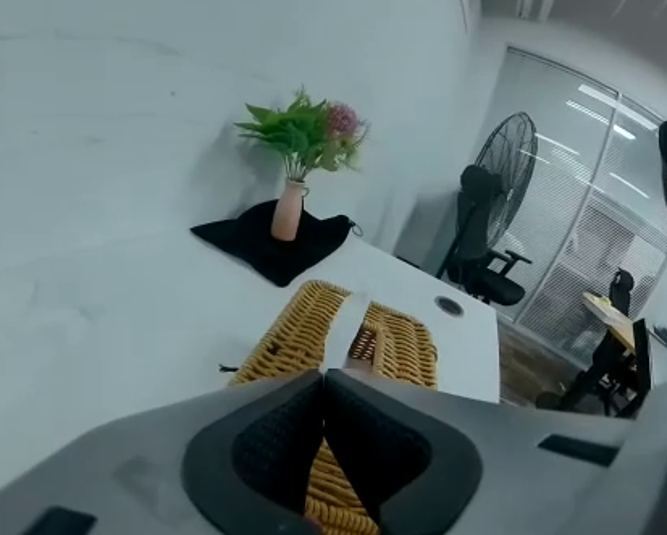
Q1. does the camera sit more than 1 meter from the spot at column 401, row 236
A1. Yes

Q2. Of the two, the spot at column 360, row 335 and the spot at column 453, row 155, which one is farther back?
A2. The spot at column 453, row 155

Q3. Which is more close to camera, the spot at column 222, row 249 or the spot at column 411, row 162?
A3. The spot at column 222, row 249

Q4. How far off is the spot at column 411, row 162 from the spot at column 507, row 55?
A4. 1.61 meters

Q5. What depth does the camera see the spot at column 507, row 55 at?
A5. 1.47 meters

Q6. What is the Euclidean distance between the spot at column 222, row 249 and the spot at column 401, row 236?
A6. 2.13 meters

Q7. Give me the range from the camera to the spot at column 430, row 134.
A7. 1.56 meters

